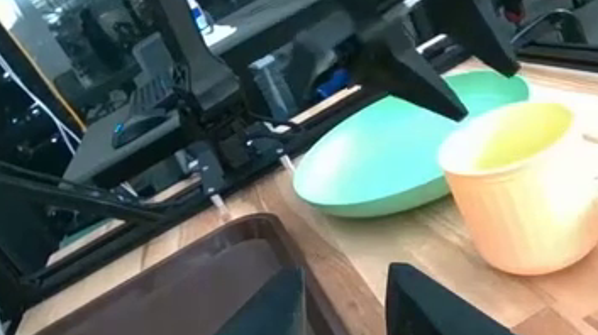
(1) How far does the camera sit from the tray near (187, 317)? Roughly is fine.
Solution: Approximately 52 centimetres.
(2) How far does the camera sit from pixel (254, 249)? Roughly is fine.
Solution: Approximately 58 centimetres.
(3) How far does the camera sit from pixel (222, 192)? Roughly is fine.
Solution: Approximately 76 centimetres.
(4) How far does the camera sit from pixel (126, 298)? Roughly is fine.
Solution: Approximately 62 centimetres.
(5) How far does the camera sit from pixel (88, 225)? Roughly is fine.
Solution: Approximately 97 centimetres.
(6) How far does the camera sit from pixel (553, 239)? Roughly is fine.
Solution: Approximately 34 centimetres.
